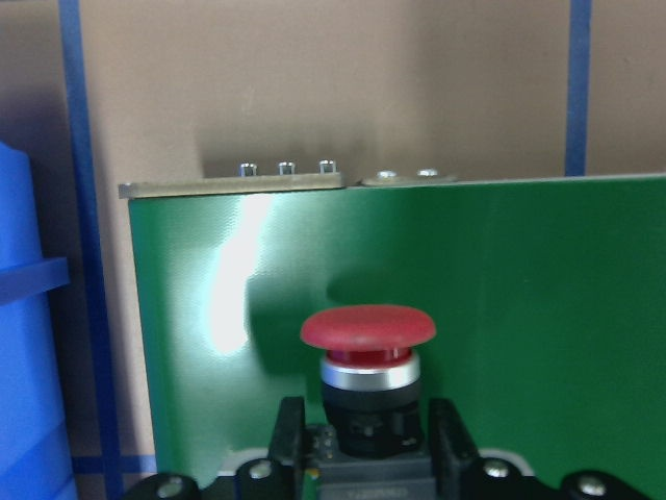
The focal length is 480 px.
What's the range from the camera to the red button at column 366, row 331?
13.6 cm
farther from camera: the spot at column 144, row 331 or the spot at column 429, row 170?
The spot at column 429, row 170
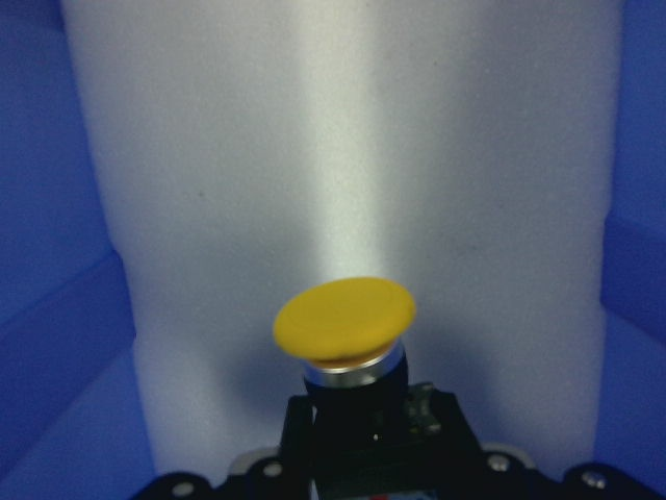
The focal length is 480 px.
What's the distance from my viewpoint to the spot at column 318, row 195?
16.7 cm
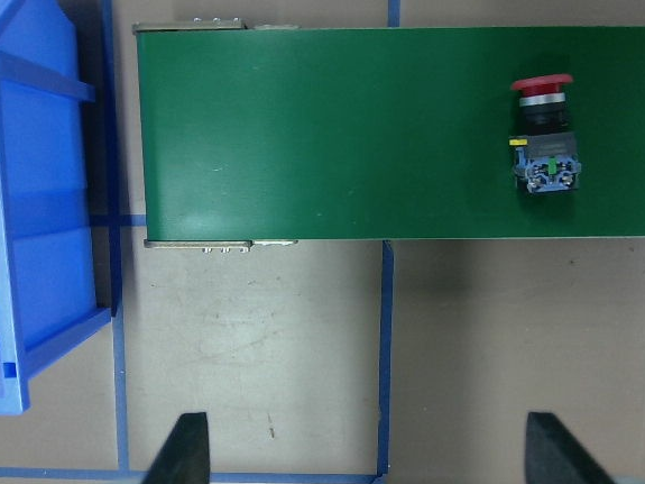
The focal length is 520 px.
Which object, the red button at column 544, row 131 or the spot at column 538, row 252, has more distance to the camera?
The spot at column 538, row 252
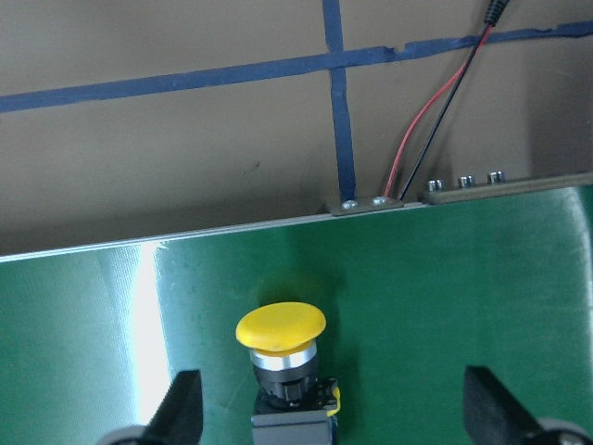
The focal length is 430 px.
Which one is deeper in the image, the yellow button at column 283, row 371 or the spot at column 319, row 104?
The spot at column 319, row 104
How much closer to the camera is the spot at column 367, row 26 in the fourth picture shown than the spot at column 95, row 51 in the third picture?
18.0 cm
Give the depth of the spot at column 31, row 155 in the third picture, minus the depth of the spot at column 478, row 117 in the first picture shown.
13.2 cm
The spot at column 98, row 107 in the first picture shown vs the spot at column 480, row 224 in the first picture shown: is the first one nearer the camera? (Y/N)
N
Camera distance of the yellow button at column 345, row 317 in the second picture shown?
14.1 cm
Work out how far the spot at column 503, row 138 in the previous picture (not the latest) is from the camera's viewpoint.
37.4 cm
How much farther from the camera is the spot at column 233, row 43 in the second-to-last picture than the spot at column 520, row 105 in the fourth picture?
10.9 cm
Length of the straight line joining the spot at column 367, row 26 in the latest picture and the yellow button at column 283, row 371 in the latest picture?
20.2 cm
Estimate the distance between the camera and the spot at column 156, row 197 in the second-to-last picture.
38.6 cm
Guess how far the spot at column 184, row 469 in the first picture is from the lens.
18.4 cm
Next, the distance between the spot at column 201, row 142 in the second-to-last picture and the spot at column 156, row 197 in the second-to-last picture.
5.3 cm
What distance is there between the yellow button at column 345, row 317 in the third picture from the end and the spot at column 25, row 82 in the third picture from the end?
10.9 cm
